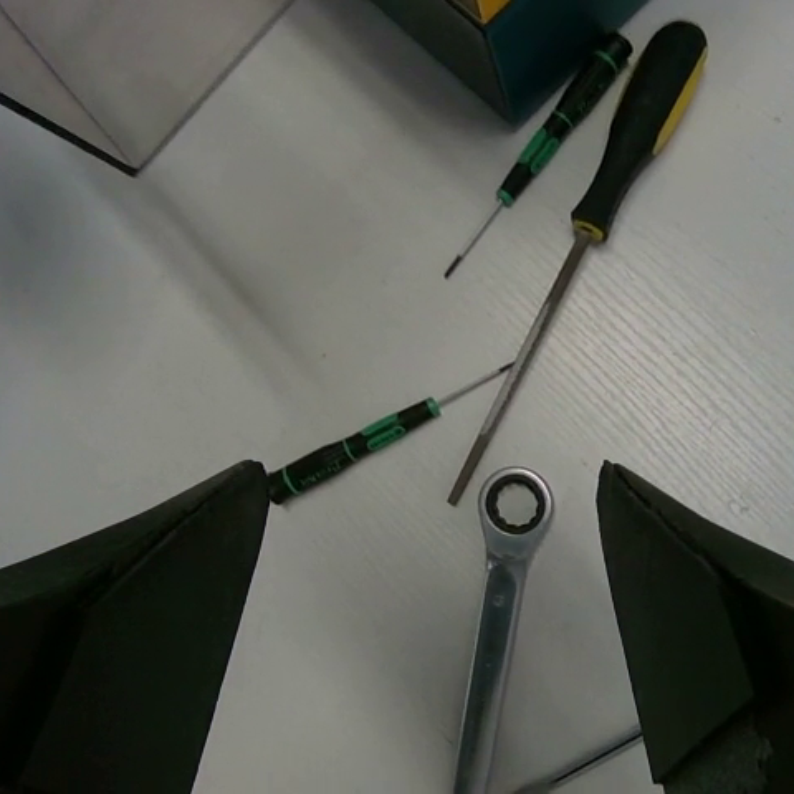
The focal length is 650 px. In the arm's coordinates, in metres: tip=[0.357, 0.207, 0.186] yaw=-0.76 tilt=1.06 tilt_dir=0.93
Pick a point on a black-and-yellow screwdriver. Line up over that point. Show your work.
Black-and-yellow screwdriver: at (665, 78)
Where the gripper would land: (522, 495)
Error right in the image ≈ 0.074 m
Error up in the image ≈ 0.193 m
Image right, in the arm's axes = (cos(yaw), sin(yaw)) = (cos(-0.76), sin(-0.76)) = (0.725, -0.689)
Image up, in the arm's axes = (-sin(yaw), cos(yaw)) = (0.689, 0.725)
Move = error right · image right + error up · image up = 0.074 · (0.725, -0.689) + 0.193 · (0.689, 0.725) = (0.187, 0.089) m
New position = tip + move = (0.357, 0.207) + (0.187, 0.089) = (0.544, 0.296) m
Length of the move = √(0.187² + 0.089²) = 0.207 m
Already lined up (within 0.02 m)? 0.207 ≥ 0.02, so no
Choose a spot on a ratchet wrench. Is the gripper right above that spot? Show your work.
Ratchet wrench: at (511, 538)
Where the gripper would land: (522, 495)
Error right in the image ≈ -0.004 m
Error up in the image ≈ -0.020 m
Image right, in the arm's axes = (cos(yaw), sin(yaw)) = (cos(-0.76), sin(-0.76)) = (0.725, -0.689)
Image up, in the arm's axes = (-sin(yaw), cos(yaw)) = (0.689, 0.725)
Move = error right · image right + error up · image up = -0.004 · (0.725, -0.689) + (-0.020) · (0.689, 0.725) = (-0.017, -0.012) m
New position = tip + move = (0.357, 0.207) + (-0.017, -0.012) = (0.340, 0.195) m
Length of the move = √((-0.017)² + (-0.012)²) = 0.021 m
Lined up (within 0.02 m)? 0.021 ≥ 0.02, so no
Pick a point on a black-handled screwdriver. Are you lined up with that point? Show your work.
Black-handled screwdriver: at (611, 57)
Where the gripper would land: (522, 495)
Error right in the image ≈ 0.050 m
Error up in the image ≈ 0.217 m
Image right, in the arm's axes = (cos(yaw), sin(yaw)) = (cos(-0.76), sin(-0.76)) = (0.725, -0.689)
Image up, in the arm's axes = (-sin(yaw), cos(yaw)) = (0.689, 0.725)
Move = error right · image right + error up · image up = 0.050 · (0.725, -0.689) + 0.217 · (0.689, 0.725) = (0.186, 0.123) m
New position = tip + move = (0.357, 0.207) + (0.186, 0.123) = (0.543, 0.330) m
Length of the move = √(0.186² + 0.123²) = 0.223 m
Lined up (within 0.02 m)? 0.223 ≥ 0.02, so no
